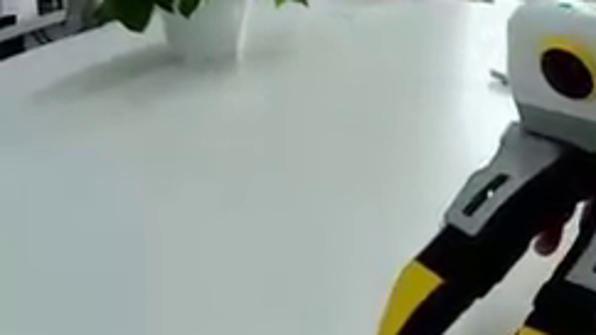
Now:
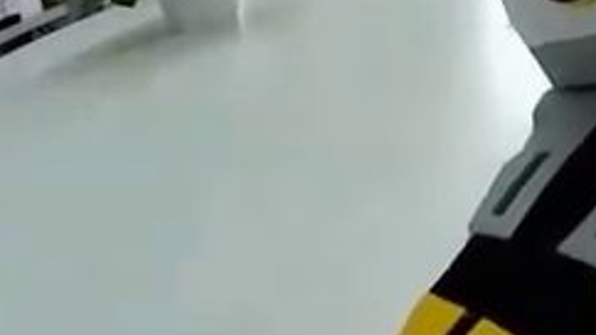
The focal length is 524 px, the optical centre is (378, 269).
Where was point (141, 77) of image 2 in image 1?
[148, 103]
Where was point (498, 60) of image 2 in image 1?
[477, 119]
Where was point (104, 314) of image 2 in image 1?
[132, 318]
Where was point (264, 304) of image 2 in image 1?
[273, 320]
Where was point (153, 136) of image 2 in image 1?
[165, 163]
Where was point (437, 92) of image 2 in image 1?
[420, 147]
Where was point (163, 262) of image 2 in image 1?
[183, 278]
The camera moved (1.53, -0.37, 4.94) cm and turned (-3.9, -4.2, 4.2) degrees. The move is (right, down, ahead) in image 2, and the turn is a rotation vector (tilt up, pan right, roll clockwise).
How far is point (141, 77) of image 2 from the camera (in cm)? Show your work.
In image 1: (148, 103)
Lens distortion: too large to triangulate
Depth ~ 49.4 cm
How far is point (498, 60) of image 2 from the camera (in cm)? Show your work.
In image 1: (477, 119)
Lens distortion: too large to triangulate
Depth ~ 45.8 cm
